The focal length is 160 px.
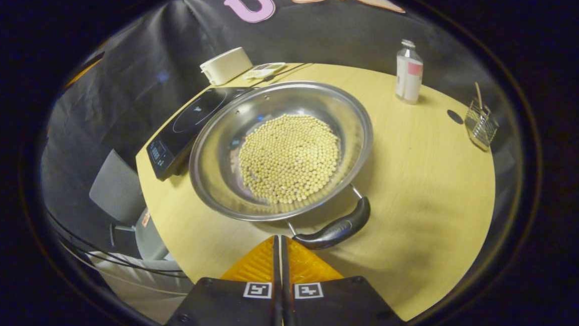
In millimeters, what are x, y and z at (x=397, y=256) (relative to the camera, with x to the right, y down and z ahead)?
(138, 127, 133)

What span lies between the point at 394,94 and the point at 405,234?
36.4 cm

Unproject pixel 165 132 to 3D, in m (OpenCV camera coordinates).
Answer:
(-0.314, -0.097, 0.312)

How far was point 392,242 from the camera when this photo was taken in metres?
0.147

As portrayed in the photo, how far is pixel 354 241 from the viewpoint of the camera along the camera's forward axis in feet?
0.536

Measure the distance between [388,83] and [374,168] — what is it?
341 mm

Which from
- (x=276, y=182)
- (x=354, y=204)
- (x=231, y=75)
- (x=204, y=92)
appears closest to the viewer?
(x=354, y=204)

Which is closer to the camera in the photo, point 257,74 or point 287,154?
point 287,154

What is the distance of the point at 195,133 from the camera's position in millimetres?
276

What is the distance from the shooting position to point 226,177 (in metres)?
0.227

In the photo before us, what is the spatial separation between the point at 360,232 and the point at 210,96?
1.641 ft

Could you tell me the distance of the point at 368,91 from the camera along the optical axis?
337 millimetres

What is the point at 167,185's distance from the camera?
0.272 meters

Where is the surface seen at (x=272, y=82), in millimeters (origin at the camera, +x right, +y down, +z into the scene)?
(-53, -304, 469)

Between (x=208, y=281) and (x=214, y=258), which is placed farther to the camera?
(x=214, y=258)

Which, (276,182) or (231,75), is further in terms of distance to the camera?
(231,75)

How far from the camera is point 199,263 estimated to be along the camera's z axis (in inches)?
6.55

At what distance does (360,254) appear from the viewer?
0.151 m

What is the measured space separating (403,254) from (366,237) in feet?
0.204

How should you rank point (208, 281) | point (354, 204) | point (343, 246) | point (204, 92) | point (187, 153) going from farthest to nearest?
point (204, 92)
point (187, 153)
point (354, 204)
point (343, 246)
point (208, 281)

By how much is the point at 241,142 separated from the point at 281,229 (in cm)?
17.9

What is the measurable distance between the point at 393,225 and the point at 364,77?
459 mm

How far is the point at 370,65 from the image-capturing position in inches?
15.84
